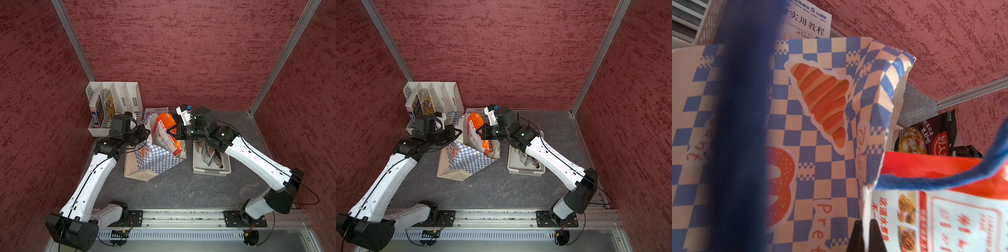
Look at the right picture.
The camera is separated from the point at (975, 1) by 391 millimetres.
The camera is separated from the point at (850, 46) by 147 millimetres.
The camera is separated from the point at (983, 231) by 80 millimetres.
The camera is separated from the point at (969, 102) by 736 millimetres.
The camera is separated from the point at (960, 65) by 595 millimetres.
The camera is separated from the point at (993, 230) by 78 millimetres.
